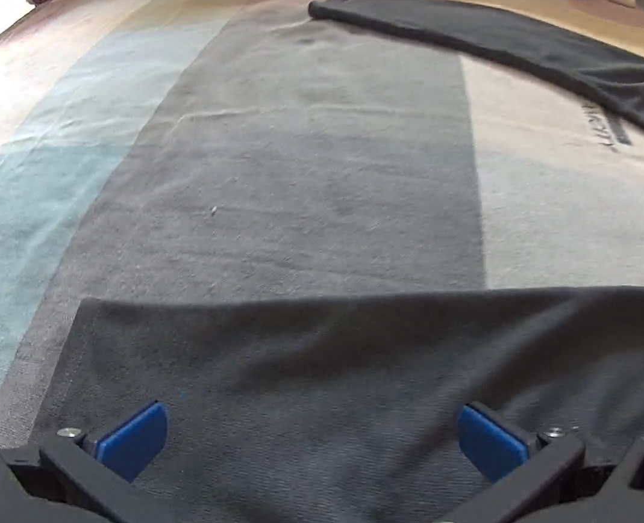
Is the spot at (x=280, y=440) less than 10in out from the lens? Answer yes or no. yes
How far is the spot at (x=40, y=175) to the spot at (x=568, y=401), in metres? About 0.373m.
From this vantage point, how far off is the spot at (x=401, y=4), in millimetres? Somewhere near 420mm.
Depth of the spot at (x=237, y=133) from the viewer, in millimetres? 293mm, roughly.
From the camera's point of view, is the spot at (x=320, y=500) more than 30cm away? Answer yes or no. no
